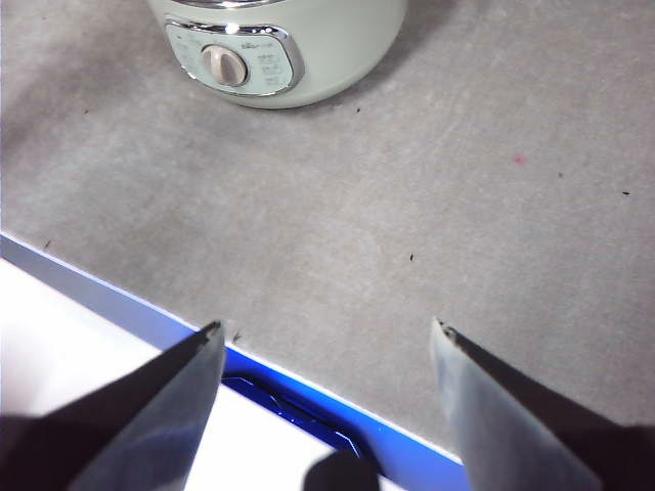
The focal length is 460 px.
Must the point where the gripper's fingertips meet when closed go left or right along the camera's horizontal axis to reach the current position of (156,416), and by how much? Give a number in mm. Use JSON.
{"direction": "left", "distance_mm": 35}

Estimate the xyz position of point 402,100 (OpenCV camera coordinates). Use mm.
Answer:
(66, -141, 452)

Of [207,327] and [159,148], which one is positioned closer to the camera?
[207,327]

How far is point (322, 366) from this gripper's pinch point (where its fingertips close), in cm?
25.1

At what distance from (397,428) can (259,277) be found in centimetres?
16.6

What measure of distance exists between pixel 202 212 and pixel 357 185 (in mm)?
148

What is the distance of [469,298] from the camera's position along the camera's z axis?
369 millimetres

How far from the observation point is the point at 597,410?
0.326 m

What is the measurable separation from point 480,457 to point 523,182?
341 mm

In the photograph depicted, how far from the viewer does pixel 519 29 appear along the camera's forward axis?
1.527 ft

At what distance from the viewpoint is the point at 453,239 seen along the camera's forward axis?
39.0 centimetres

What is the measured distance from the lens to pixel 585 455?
0.227ft

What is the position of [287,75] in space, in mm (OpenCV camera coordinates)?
(-41, -143, 392)

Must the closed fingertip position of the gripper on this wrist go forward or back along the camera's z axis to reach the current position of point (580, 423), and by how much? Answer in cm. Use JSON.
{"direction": "back", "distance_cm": 4.4}

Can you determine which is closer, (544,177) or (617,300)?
(617,300)

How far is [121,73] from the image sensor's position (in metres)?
0.515

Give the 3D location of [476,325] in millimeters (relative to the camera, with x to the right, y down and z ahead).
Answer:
(110, 64, 360)

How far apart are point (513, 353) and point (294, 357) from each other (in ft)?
0.553

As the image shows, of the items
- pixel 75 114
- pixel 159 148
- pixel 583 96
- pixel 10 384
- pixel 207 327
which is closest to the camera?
pixel 207 327

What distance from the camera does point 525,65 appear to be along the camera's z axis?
44.7cm

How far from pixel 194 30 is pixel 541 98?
31.2cm

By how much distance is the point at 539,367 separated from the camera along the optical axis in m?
0.342

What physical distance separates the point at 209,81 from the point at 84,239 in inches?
7.48

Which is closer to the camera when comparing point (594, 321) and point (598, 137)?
point (594, 321)

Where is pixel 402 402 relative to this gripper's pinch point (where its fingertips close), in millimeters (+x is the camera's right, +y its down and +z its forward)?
(49, 90, 224)

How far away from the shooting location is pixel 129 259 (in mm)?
424

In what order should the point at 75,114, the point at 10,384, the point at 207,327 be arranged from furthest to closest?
the point at 75,114 → the point at 10,384 → the point at 207,327
